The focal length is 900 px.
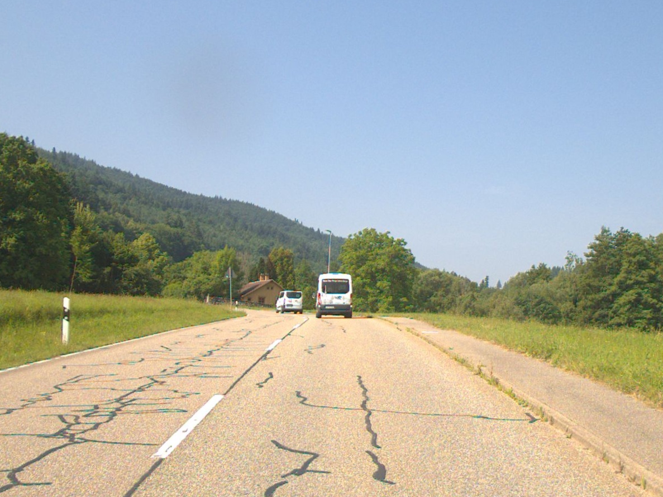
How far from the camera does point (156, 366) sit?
15533 mm

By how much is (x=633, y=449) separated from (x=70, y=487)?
4540mm

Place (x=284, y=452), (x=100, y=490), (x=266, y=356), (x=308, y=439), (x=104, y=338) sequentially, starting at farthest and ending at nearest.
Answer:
(x=104, y=338), (x=266, y=356), (x=308, y=439), (x=284, y=452), (x=100, y=490)

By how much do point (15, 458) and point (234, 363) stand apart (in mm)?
8615

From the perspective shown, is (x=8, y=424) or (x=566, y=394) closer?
(x=8, y=424)

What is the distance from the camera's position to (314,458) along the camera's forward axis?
7.58 m

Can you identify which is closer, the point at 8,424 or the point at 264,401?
the point at 8,424

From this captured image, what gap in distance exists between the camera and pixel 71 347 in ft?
62.9

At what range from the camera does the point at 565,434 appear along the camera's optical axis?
868cm

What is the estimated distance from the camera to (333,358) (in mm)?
17077

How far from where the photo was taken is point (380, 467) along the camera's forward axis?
7216 millimetres

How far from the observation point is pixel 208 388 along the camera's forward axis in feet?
39.9

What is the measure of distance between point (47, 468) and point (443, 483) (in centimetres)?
307

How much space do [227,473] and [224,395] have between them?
4449mm

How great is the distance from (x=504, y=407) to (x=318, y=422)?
8.00 ft

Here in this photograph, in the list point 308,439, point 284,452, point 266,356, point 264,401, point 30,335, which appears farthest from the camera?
point 30,335

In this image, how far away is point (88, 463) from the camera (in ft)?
24.0

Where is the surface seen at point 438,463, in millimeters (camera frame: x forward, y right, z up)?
(7311, 878, -1678)

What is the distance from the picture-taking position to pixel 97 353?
18.5 m

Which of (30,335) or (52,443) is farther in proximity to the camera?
(30,335)

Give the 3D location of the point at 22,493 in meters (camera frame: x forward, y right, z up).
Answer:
(6.23, -2.12, -1.61)

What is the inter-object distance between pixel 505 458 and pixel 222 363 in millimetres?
9225

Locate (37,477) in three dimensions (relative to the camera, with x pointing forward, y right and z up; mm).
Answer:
(6706, -2170, -1613)
